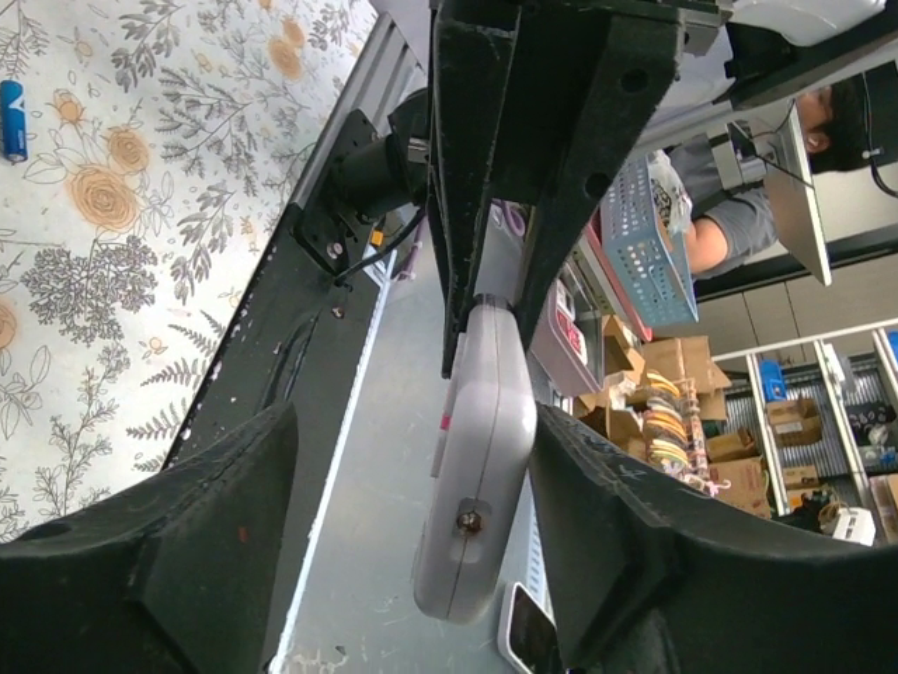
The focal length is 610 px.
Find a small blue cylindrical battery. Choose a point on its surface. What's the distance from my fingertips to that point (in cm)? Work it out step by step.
Where the fingertips would meet: at (416, 419), depth ~ 14.9 cm
Small blue cylindrical battery: at (11, 87), depth ~ 31.4 cm
Forward = object depth - fingertip depth = 31.4 - 14.9 = 16.5 cm
Right of the fingertips ~ -21.5 cm
Down from the fingertips ~ -15.3 cm
Total distance = sqrt(forward**2 + right**2 + down**2) = sqrt(16.5**2 + (-21.5)**2 + (-15.3)**2) = 31.1 cm
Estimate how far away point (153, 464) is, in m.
0.340
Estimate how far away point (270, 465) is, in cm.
11.2
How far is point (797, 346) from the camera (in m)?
3.807
